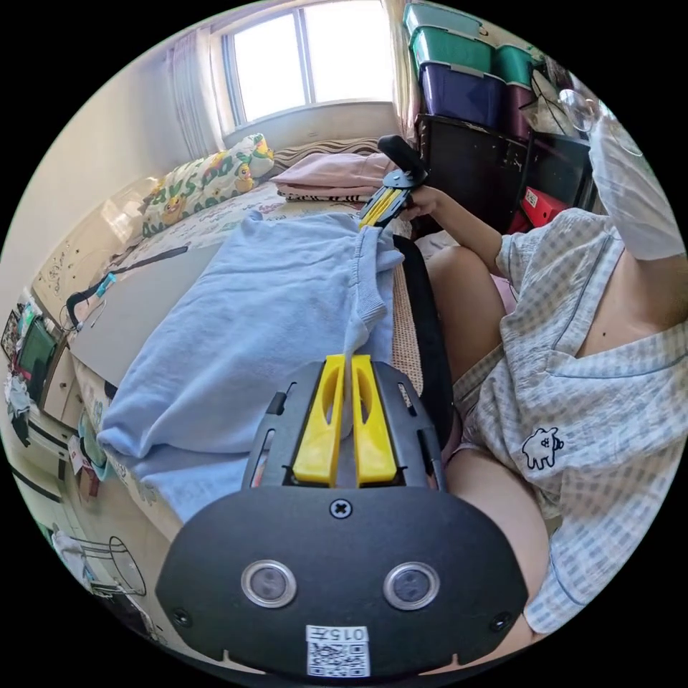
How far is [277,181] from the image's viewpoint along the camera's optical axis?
62.4cm

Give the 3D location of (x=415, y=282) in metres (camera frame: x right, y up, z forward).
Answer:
(0.132, 0.132, 0.362)

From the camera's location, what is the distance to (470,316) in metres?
0.34

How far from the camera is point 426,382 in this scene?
253 millimetres

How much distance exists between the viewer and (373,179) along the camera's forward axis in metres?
0.57

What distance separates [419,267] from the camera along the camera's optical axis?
390 millimetres

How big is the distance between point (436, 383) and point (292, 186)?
2.878ft

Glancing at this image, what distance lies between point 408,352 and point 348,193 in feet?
2.21

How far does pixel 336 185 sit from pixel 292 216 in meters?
0.21

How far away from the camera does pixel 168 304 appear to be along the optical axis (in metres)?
0.37

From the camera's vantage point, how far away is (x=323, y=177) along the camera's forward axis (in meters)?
0.59

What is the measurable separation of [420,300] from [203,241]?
2.688ft

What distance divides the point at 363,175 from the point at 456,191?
0.76 metres

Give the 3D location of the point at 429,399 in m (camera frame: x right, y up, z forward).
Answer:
(0.106, -0.061, 0.240)

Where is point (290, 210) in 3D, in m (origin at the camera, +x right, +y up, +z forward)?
(-0.212, 0.532, 0.635)

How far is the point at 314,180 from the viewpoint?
1.983ft

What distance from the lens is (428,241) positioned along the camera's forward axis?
1.10 meters
